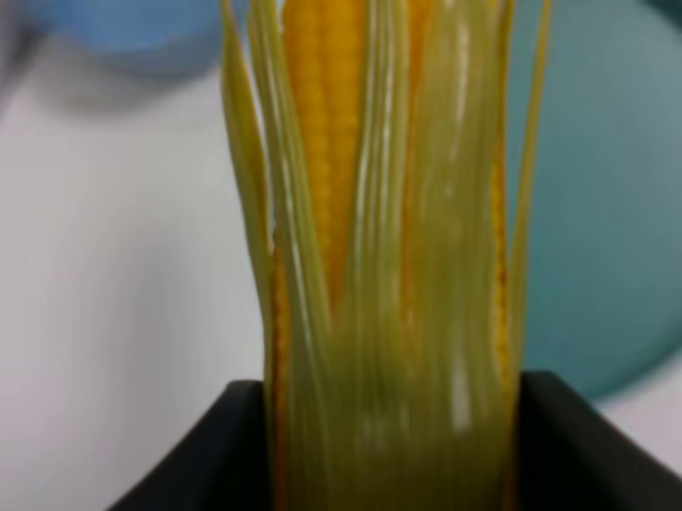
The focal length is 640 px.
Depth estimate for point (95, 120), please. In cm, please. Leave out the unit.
29.8

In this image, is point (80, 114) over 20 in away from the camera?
No

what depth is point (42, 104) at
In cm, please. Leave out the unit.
30.0

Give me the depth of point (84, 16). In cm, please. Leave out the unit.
30.5

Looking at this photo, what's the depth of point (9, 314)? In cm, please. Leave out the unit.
30.0

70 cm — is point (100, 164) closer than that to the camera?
Yes

